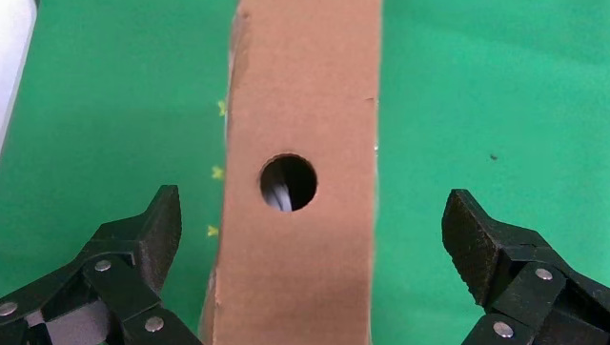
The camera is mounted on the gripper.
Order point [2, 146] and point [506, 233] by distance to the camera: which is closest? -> Point [506, 233] sits closer.
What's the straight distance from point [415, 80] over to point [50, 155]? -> Looks like 33.0 centimetres.
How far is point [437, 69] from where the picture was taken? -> That's 39.5 centimetres.
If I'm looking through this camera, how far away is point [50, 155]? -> Depth: 34.4 centimetres.
